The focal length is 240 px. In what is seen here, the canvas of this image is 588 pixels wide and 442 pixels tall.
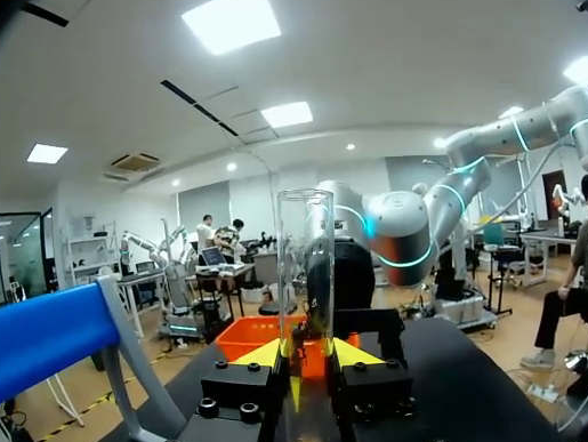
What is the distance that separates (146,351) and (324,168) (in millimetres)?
4702

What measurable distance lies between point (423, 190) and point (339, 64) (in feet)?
4.962

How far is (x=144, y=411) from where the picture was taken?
28.0cm

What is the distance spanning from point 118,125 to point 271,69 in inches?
75.42

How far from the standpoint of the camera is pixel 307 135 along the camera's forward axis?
3.735 m

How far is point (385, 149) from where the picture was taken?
4538mm

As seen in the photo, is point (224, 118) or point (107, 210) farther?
point (107, 210)

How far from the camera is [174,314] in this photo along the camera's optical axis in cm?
232.4

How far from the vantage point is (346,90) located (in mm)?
2536

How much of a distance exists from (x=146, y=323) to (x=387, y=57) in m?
4.449

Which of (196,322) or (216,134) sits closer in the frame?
(196,322)

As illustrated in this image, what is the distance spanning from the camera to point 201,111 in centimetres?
255.7

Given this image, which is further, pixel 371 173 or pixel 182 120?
pixel 371 173

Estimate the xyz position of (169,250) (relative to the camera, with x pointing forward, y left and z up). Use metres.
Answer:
(2.793, 1.591, -0.338)

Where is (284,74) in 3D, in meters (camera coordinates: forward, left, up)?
(2.155, 0.108, 1.503)

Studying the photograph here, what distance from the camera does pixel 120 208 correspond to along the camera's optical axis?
4281 mm

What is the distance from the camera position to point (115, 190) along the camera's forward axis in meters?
4.175
